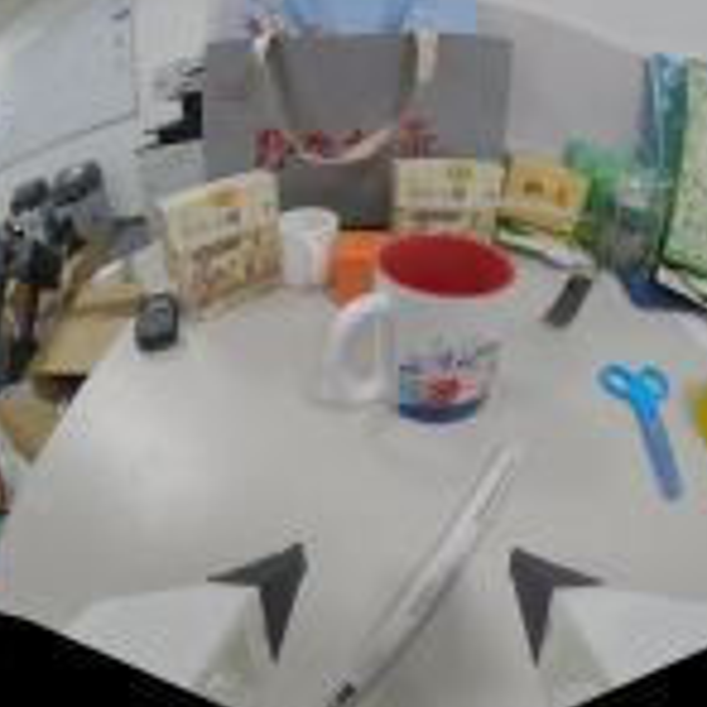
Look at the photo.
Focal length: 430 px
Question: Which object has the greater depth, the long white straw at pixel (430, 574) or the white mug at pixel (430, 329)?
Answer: the white mug

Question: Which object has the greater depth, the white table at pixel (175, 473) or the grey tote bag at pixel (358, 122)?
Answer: the grey tote bag

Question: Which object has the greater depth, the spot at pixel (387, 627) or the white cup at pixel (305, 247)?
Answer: the white cup at pixel (305, 247)

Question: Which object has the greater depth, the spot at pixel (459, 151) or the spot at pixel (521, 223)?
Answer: the spot at pixel (521, 223)

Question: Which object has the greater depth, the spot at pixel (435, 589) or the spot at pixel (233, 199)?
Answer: the spot at pixel (233, 199)

